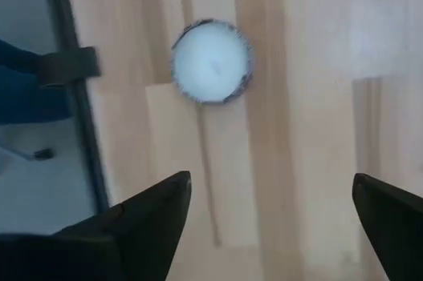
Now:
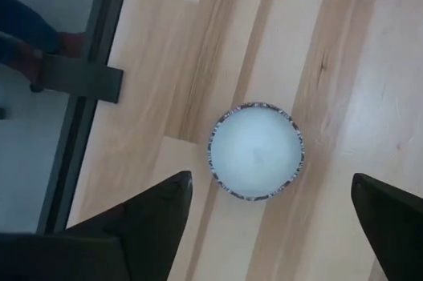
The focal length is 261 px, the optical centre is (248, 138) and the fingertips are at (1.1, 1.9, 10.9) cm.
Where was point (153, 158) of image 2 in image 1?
[144, 106]
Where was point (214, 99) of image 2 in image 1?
[170, 33]
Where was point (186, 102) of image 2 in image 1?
[150, 51]
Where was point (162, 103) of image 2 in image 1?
[133, 61]
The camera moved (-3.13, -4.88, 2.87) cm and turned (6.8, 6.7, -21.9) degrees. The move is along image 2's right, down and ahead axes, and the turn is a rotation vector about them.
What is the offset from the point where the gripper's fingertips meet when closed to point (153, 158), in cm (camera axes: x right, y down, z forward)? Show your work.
In image 1: (144, 106)
Lens distortion: small
With the camera's turn undone = (144, 106) rotated by (-6.8, -6.7, 21.9) degrees = (124, 92)
Shift in y = 92 - 158 = -66 px
Pixels from centre = 92 - 138 = -46 px
Depth = (focal length · move down - pixels from centre · move ahead) / shift = (261 · (-4.88) - (-46) · 2.87) / (-66) = (-1273.68 - (-132.02)) / (-66) = -1141.66 / (-66) = 17.3 cm
Right of the camera = (x - centre x) · depth / focal length = (153 - 248) · 17.3 / 261 = -6.3 cm
Down from the camera = (y - centre y) · depth / focal length = (158 - 138) · 17.3 / 261 = 1.3 cm
From the fingertips = (right, down, depth) - fingertips = (-6.3, 1.3, 17.3) - (1.1, 1.9, 10.9) = (-7.4, -0.6, 6.4) cm
Between the fingers? no
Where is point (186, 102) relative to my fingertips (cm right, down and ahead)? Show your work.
In image 1: (150, 51)
Lens distortion: small
With the camera's turn undone = (150, 51) rotated by (-6.8, -6.7, 21.9) degrees = (154, 45)
Shift in y = 45 - 102 = -57 px
Pixels from centre = 45 - 138 = -93 px
Depth = (focal length · move down - pixels from centre · move ahead) / shift = (261 · (-4.88) - (-93) · 2.87) / (-57) = (-1273.68 - (-266.91)) / (-57) = -1006.77 / (-57) = 17.7 cm
Right of the camera = (x - centre x) · depth / focal length = (186 - 248) · 17.7 / 261 = -4.2 cm
Down from the camera = (y - centre y) · depth / focal length = (102 - 138) · 17.7 / 261 = -2.4 cm
From the fingertips = (right, down, depth) - fingertips = (-4.2, -2.4, 17.7) - (1.1, 1.9, 10.9) = (-5.3, -4.3, 6.8) cm
Between the fingers? no
